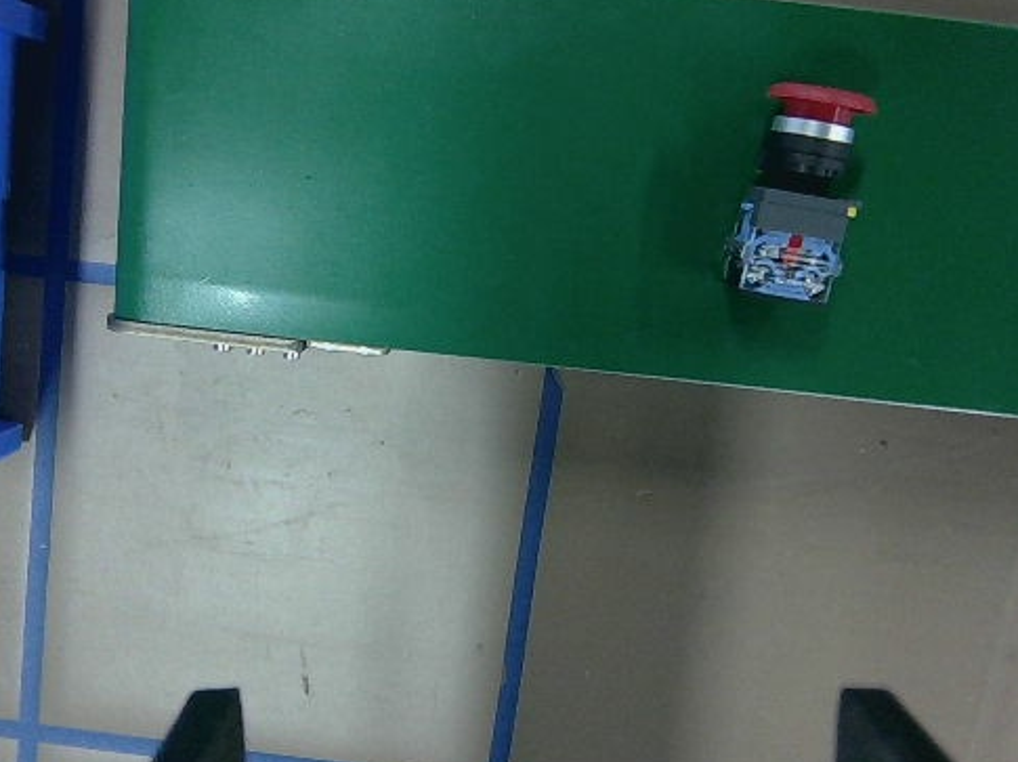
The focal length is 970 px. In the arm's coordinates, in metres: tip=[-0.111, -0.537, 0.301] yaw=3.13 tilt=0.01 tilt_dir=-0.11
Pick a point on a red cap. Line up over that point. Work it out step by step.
Red cap: at (807, 101)
Spot straight below the gripper: (507, 406)
Error right in the picture ≈ 0.111 m
Error up in the picture ≈ 0.126 m
Picture right, in the arm's axes = (cos(yaw), sin(yaw)) = (cos(3.13), sin(3.13)) = (-1.000, 0.012)
Picture up, in the arm's axes = (-sin(yaw), cos(yaw)) = (-0.012, -1.000)
Move = error right * picture right + error up * picture up = 0.111 * (-1.000, 0.012) + 0.126 * (-0.012, -1.000) = (-0.113, -0.125) m
Target = tip + move = (-0.111, -0.537) + (-0.113, -0.125) = (-0.224, -0.662) m
Length of the move = sqrt((-0.113)^2 + (-0.125)^2) = 0.169 m
Lined up before moving (within 0.02 m)? 0.169 >= 0.02, so no
